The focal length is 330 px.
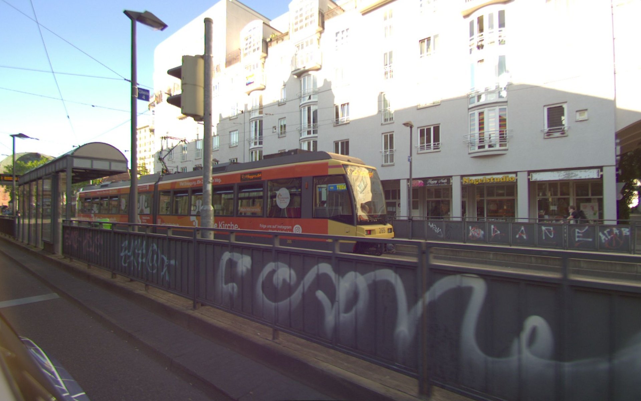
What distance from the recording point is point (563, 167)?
16051mm

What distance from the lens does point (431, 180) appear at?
20.4m

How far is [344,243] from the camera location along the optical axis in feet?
31.1

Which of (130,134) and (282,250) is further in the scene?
(282,250)

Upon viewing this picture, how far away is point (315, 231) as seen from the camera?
9.96m

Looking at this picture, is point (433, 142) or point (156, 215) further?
point (433, 142)

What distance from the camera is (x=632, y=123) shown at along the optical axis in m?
14.9

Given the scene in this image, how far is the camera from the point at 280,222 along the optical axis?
35.6 feet

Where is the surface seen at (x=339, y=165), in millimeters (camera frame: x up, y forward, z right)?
(949, 9694, 695)

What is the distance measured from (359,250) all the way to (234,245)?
4985mm

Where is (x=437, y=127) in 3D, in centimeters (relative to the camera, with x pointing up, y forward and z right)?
(422, 2006, 737)

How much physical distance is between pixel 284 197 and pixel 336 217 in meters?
1.93

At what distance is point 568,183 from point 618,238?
36.9ft

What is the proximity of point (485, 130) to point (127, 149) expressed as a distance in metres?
17.8

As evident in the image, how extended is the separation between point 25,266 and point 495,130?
20.2m

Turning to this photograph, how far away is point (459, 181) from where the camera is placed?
1917 cm

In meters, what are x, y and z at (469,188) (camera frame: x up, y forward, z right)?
(0.69, 21.48, 9.96)

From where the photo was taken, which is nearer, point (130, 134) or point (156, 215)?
point (130, 134)

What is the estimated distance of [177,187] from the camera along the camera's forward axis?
15.8m

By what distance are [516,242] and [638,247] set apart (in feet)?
9.07

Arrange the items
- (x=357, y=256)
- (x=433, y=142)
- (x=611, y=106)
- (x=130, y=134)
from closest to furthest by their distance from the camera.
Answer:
(x=130, y=134) → (x=357, y=256) → (x=611, y=106) → (x=433, y=142)

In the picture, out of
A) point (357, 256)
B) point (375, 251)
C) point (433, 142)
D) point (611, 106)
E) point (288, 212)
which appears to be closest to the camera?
point (375, 251)

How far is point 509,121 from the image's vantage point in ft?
57.6
